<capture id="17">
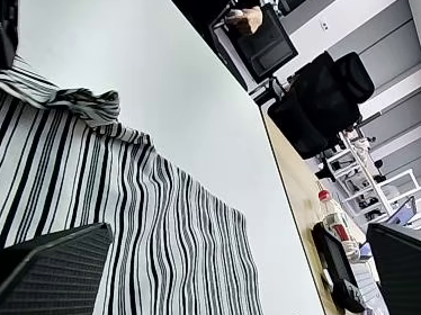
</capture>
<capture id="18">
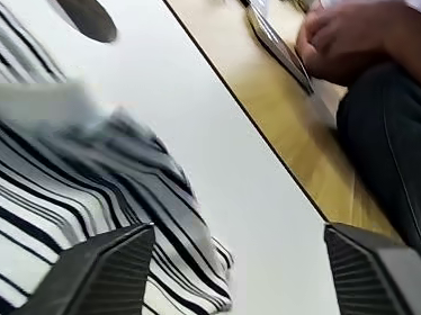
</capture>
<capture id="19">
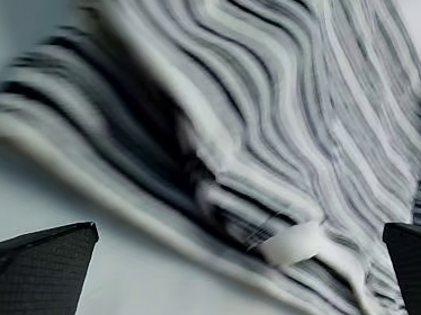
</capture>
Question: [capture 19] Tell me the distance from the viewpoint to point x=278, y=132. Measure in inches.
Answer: 5.9

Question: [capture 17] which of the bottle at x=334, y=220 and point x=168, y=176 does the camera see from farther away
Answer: bottle at x=334, y=220

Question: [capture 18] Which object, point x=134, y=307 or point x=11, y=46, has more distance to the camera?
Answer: point x=11, y=46

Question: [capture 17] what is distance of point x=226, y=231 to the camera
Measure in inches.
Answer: 15.8

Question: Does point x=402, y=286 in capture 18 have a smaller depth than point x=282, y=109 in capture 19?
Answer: yep

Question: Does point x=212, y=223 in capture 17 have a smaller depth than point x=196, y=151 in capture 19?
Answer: nope

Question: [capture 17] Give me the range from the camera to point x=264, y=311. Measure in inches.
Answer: 14.5

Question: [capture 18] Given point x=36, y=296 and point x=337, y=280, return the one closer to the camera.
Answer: point x=36, y=296

